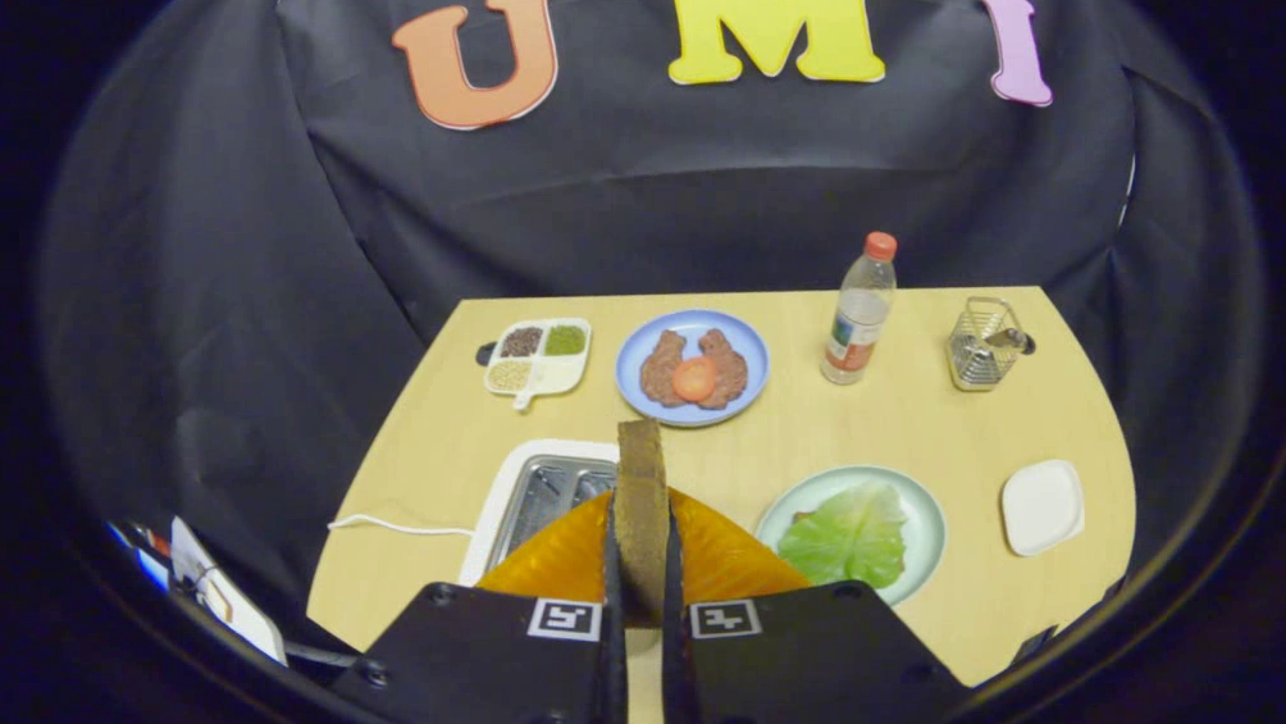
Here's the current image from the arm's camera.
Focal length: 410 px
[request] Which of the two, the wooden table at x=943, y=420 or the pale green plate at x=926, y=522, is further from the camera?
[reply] The wooden table
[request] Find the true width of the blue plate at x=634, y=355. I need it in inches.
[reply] 8.3 in
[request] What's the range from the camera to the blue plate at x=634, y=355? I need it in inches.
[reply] 22.8 in
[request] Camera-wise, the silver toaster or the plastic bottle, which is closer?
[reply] The silver toaster
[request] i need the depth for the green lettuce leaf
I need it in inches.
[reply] 12.0 in
